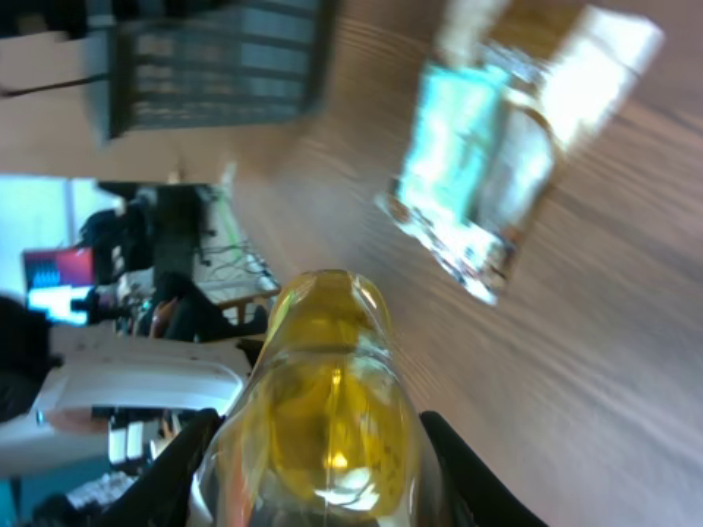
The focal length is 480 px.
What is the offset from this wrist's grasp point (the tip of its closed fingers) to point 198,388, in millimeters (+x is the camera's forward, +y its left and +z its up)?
(322, 132, -77)

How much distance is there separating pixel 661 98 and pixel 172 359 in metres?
0.415

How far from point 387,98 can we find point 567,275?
288mm

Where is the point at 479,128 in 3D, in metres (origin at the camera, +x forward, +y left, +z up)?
(0.365, -0.097, 0.103)

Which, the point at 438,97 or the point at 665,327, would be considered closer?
the point at 665,327

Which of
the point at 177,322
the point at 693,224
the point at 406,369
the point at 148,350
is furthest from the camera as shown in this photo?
the point at 406,369

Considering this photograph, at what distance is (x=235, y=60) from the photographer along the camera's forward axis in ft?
1.776

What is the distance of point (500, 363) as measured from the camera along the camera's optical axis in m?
0.425

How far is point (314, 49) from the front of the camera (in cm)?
58.5

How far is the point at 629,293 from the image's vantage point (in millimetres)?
324

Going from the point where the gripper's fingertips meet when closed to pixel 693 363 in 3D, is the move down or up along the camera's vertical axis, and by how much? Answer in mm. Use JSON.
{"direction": "down", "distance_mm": 26}

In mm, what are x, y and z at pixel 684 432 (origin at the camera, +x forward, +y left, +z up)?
(301, -205, -105)

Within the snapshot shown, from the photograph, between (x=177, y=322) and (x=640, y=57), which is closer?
(x=640, y=57)

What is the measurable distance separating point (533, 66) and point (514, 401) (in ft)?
0.882

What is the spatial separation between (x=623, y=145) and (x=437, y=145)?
131 millimetres

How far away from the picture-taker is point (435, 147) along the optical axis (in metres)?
0.391

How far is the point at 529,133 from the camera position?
344 millimetres

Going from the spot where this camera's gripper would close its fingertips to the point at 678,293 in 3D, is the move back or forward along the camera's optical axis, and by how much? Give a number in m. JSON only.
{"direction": "forward", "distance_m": 0.203}

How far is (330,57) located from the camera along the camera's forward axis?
609 millimetres

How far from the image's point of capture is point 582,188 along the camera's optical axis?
34.7cm

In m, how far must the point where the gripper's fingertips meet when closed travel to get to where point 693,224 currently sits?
0.288

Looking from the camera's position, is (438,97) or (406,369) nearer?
(438,97)

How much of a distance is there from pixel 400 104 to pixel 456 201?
178 mm

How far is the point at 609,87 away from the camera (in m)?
0.312

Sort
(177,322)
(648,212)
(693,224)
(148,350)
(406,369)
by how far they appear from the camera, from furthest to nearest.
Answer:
(406,369) > (177,322) > (148,350) > (648,212) > (693,224)

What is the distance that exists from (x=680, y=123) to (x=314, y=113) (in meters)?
0.492

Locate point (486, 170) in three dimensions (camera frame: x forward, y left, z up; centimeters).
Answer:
(37.8, -10.6, 7.3)
